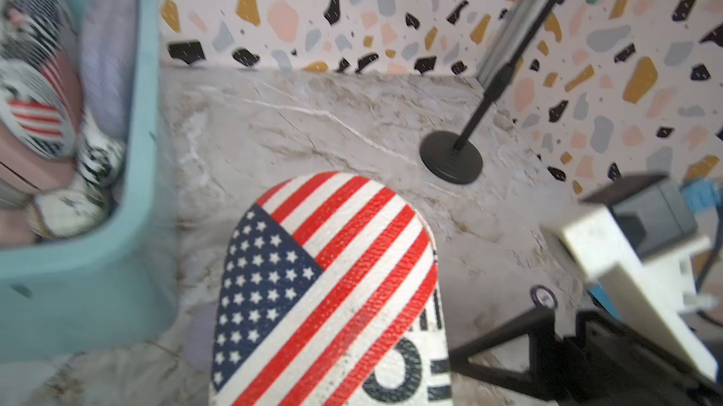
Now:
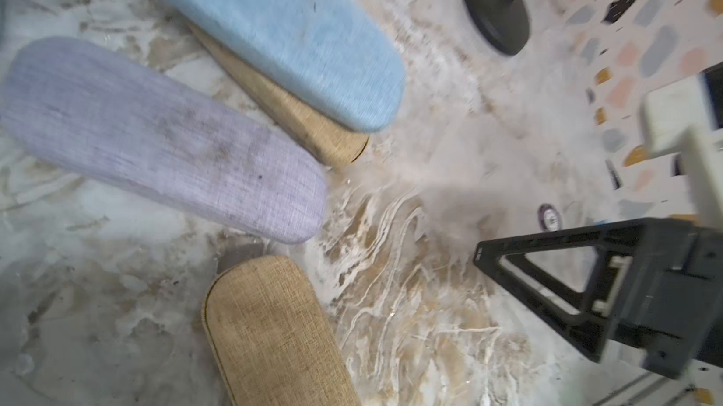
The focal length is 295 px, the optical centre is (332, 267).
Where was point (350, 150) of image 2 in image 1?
hidden
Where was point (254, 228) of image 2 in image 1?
hidden
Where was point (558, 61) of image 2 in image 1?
[517, 166]
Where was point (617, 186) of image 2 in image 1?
hidden
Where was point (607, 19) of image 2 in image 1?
[551, 120]
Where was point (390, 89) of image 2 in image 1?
hidden
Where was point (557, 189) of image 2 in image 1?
[545, 268]
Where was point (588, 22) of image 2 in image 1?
[538, 124]
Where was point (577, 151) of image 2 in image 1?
hidden
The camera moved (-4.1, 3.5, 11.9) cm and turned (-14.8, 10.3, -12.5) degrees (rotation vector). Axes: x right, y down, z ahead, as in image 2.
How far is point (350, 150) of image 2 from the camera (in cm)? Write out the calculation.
Same point in image 1: hidden, so can't triangulate
Estimated depth ≈ 20.8 cm
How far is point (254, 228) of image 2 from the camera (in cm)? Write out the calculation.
Same point in image 1: hidden, so can't triangulate
Estimated depth ≈ 16.6 cm
